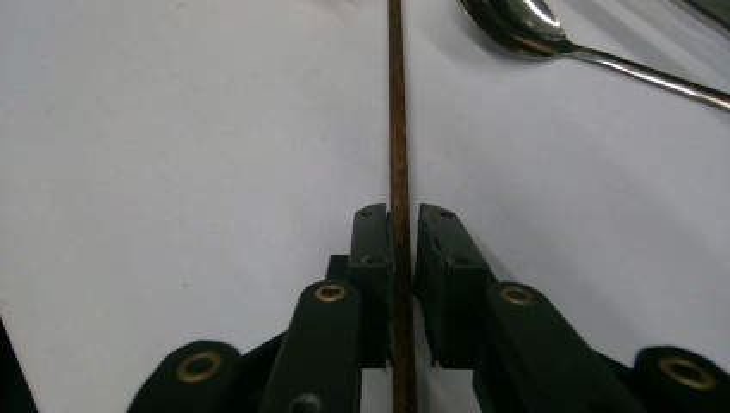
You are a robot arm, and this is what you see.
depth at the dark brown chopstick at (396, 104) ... 5.2 inches
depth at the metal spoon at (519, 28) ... 5.2 inches
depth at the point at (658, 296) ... 4.2 inches
